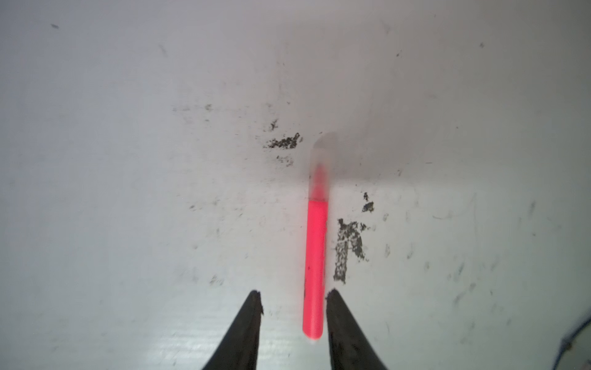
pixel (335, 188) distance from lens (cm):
16.2
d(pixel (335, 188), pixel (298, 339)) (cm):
11.5
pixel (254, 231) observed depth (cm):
16.2
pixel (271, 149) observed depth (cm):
16.1
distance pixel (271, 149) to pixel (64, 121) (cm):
16.0
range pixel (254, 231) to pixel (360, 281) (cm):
9.1
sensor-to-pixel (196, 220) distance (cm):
16.1
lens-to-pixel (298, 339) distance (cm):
16.4
